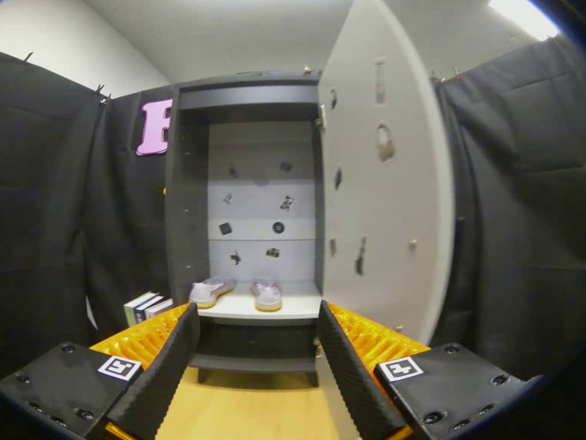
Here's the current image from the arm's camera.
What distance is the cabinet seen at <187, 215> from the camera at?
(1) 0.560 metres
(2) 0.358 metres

(1) 0.560 metres

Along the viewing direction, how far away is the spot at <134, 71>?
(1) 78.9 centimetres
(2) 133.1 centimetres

(2) 133.1 centimetres

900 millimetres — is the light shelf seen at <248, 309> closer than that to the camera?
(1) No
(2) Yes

(2) Yes

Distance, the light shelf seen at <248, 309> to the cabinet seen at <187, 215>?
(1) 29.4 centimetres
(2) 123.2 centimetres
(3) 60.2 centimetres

(1) 29.4 centimetres

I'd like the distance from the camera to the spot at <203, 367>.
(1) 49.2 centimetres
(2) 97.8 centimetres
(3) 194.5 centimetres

(1) 49.2 centimetres

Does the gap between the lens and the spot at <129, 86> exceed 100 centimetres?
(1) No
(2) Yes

(2) Yes

